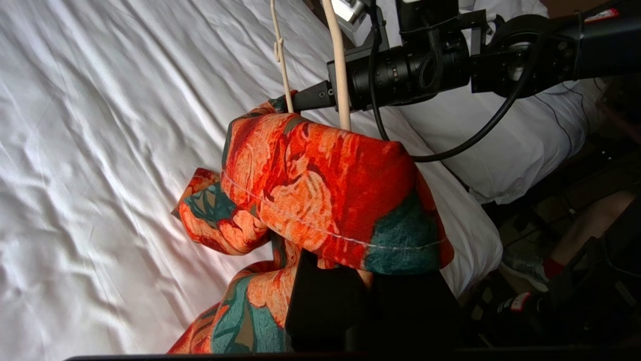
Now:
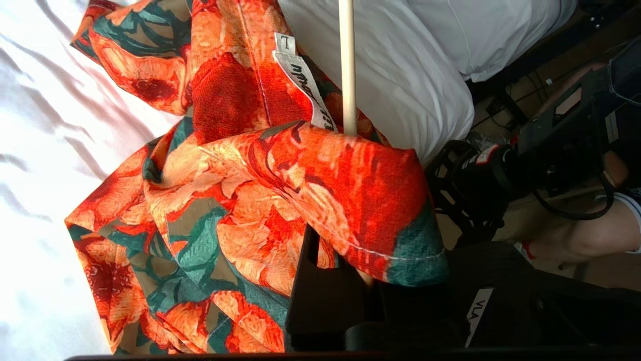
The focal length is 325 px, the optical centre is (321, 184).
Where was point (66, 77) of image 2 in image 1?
[168, 238]
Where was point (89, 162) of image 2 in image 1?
[177, 312]
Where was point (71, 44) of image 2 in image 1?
[172, 212]
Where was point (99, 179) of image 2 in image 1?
[183, 328]
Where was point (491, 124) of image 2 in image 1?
[521, 243]
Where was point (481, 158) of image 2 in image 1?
[515, 305]
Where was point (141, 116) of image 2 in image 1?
[218, 267]
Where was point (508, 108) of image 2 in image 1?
[535, 223]
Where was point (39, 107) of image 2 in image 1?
[146, 264]
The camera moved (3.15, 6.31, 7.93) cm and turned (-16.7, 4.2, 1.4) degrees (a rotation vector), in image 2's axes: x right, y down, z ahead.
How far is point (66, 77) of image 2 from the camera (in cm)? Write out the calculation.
In image 1: (168, 238)
Lens distortion: small
Without the rotation = (168, 238) rotated by (16.7, -4.2, -1.4) degrees = (139, 147)
Parallax in x = 139 - 66 = 73 px
Pixels from centre = 139 - 321 = -182 px
Depth = (focal length * move right - pixels from centre * move ahead) / parallax = (325 * 3.15 - (-182) * 7.93) / 73 = (1023.75 - (-1443.26)) / 73 = 2467.01 / 73 = 33.8 cm
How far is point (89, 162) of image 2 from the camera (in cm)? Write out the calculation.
In image 1: (177, 312)
Lens distortion: small
Without the rotation = (177, 312) rotated by (16.7, -4.2, -1.4) degrees = (161, 217)
Parallax in x = 161 - 89 = 72 px
Pixels from centre = 161 - 321 = -160 px
Depth = (focal length * move right - pixels from centre * move ahead) / parallax = (325 * 3.15 - (-160) * 7.93) / 72 = (1023.75 - (-1268.8)) / 72 = 2292.55 / 72 = 31.8 cm
